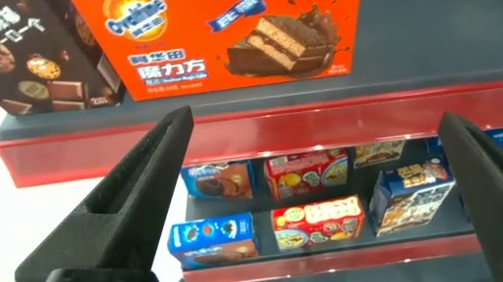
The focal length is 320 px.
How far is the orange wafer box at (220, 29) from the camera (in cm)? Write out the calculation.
Actual size ~ 16.7 cm
Opposite edges: (91, 29), (356, 29)
Size in the image = 356 - 91 = 265 px
Distance from the camera = focal length * actual size / size in the image = 320 * 16.7 / 265 = 20.2 cm
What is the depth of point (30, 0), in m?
0.177
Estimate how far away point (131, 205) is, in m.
0.083
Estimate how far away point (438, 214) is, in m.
0.582
